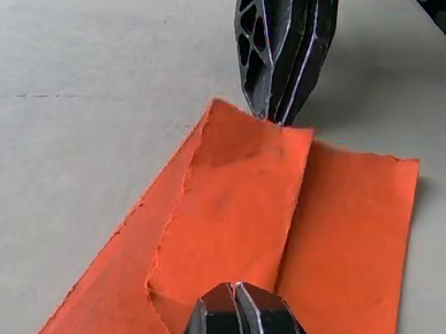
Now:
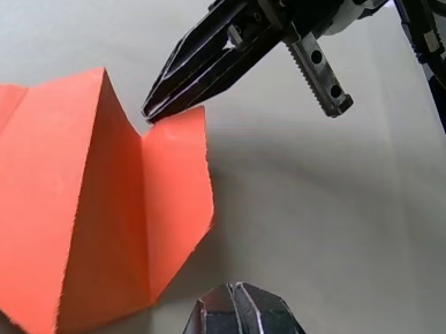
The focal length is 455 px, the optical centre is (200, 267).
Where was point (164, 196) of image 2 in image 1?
moved
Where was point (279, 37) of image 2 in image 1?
out of view
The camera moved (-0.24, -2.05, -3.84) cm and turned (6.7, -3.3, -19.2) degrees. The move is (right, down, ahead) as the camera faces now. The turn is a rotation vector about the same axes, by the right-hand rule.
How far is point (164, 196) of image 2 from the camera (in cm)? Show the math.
Match in image 1: it moved, so can't triangulate
Depth by eye ≈ 18.0 cm
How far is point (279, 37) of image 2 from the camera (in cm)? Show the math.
Match in image 1: out of view, so can't triangulate
Depth by eye ≈ 20.6 cm
